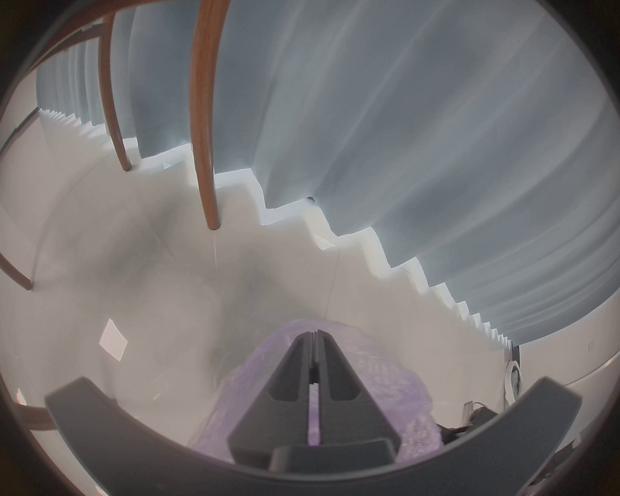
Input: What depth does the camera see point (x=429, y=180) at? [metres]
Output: 0.33
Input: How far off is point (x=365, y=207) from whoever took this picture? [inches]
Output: 15
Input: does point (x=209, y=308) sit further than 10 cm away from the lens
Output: yes
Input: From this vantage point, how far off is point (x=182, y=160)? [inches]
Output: 15
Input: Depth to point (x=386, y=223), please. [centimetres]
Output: 49
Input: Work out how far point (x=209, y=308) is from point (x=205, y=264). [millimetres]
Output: 89
